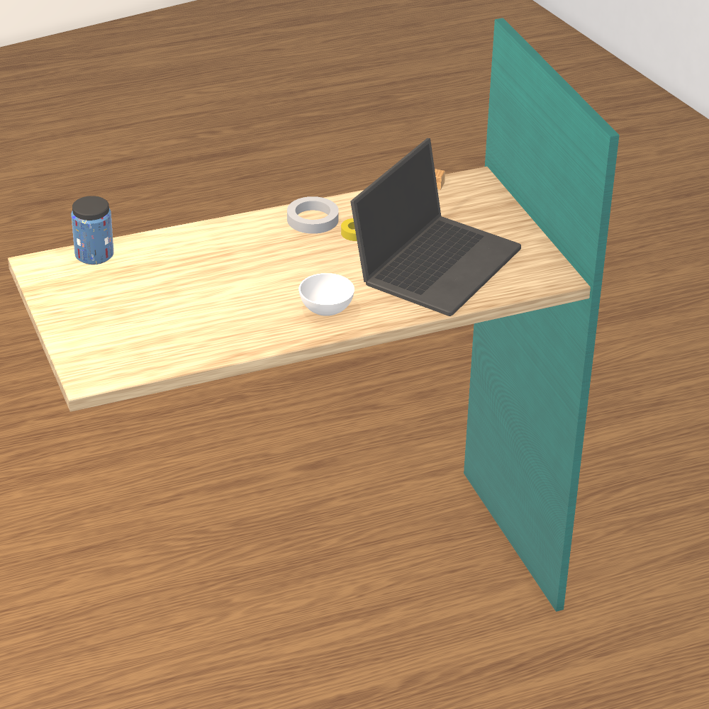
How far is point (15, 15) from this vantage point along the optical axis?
6575mm

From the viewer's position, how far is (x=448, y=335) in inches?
206.87

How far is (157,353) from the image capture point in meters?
3.622

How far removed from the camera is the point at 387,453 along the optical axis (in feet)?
15.853

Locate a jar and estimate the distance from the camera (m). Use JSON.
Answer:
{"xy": [92, 230], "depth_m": 3.808}

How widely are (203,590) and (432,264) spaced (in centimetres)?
106.4

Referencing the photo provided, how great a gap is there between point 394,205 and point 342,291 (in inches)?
8.91

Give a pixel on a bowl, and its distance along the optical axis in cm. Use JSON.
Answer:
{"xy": [326, 293], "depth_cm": 377.6}

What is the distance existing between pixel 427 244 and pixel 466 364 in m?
1.260

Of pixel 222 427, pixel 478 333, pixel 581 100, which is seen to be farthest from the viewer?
pixel 222 427

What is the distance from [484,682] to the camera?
4189 millimetres

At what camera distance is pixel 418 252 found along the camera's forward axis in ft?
12.804

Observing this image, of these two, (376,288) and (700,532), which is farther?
(700,532)

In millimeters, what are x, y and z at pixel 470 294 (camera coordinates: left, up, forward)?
(-236, 122, 3783)

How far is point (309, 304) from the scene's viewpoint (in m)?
3.694

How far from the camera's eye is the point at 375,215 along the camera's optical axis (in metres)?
3.796

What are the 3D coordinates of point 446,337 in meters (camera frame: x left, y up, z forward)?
(-0.260, 0.049, 5.249)

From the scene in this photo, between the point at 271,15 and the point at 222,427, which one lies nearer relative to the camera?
the point at 222,427

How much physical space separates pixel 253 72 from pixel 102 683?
2.899 metres
